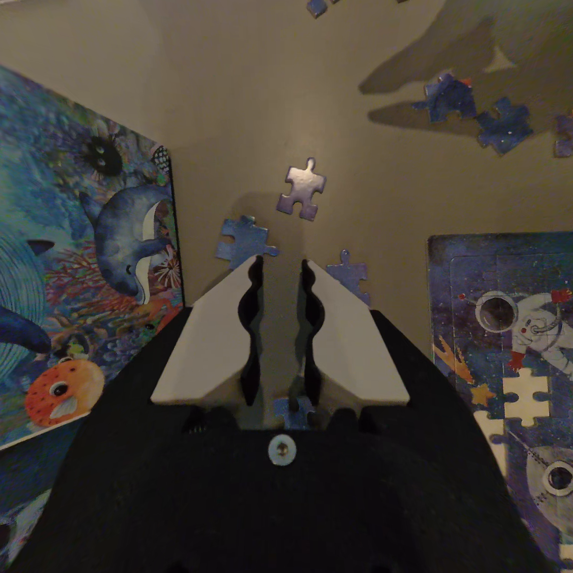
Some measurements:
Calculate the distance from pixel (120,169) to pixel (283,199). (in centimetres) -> 9.5 cm
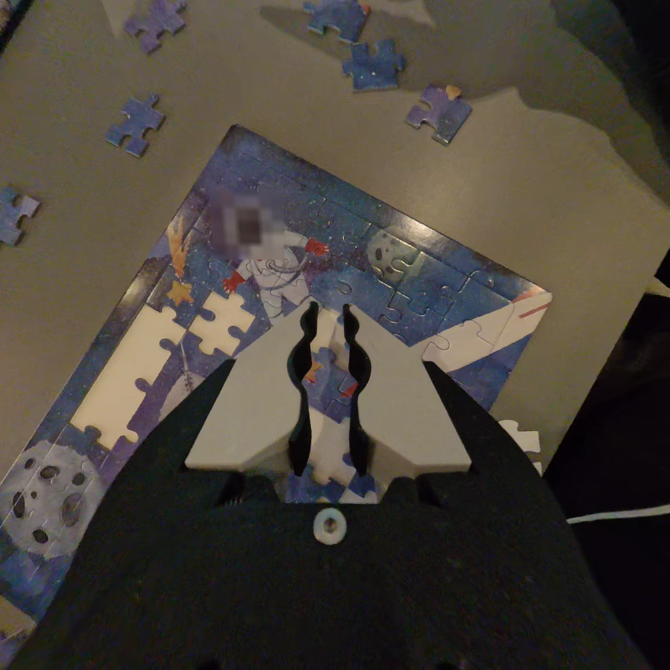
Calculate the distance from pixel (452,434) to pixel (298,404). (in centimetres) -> 4.1 cm
